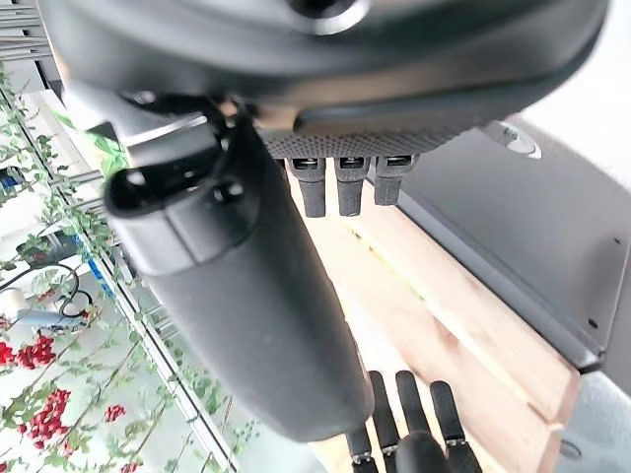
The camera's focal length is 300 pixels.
Query: What depth does the camera see the spot at 609,439 at?
a: 27.0 cm b: 18.6 cm c: 39.3 cm
Result: a
Query: Length of the straight line joining the spot at 324,331 and the spot at 290,305, in cm?
Result: 1.5 cm
Query: Depth estimate for the spot at 277,208, please.
a: 5.9 cm b: 12.4 cm
Result: a
